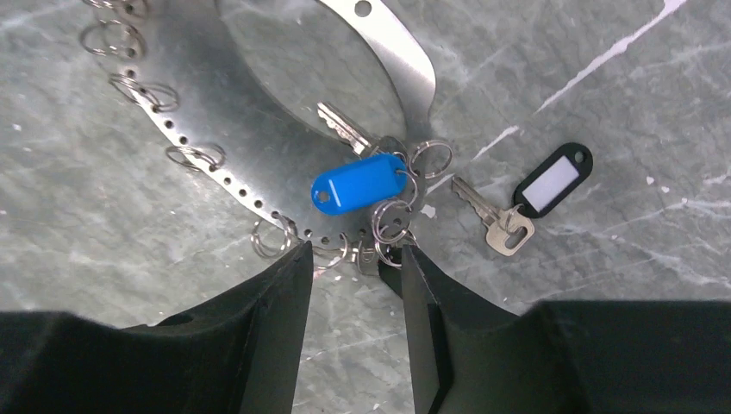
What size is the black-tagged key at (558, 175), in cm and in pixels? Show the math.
True span ≈ 4.8 cm
Endpoints: (519, 211), (588, 149)
Span in the image = √((588 - 519)² + (211 - 149)²) = 93 px
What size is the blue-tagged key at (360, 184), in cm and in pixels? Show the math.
True span ≈ 4.9 cm
Endpoints: (313, 200), (405, 169)
Span in the image = √((405 - 313)² + (200 - 169)²) = 97 px
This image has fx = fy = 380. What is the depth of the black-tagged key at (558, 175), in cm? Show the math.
Distance = focal length · true span / span in the image = 380 · 4.8 / 93 = 19.6 cm
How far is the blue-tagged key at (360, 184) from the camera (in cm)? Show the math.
Distance = focal length · true span / span in the image = 380 · 4.9 / 97 = 19.2 cm
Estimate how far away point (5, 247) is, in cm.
19.2
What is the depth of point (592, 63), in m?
0.189
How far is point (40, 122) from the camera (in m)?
0.182
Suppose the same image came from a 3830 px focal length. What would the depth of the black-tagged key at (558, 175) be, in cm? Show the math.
Distance = focal length · true span / span in the image = 3830 · 4.8 / 93 = 197.7 cm
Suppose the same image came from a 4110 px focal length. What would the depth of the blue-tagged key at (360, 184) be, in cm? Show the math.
Distance = focal length · true span / span in the image = 4110 · 4.9 / 97 = 207.6 cm
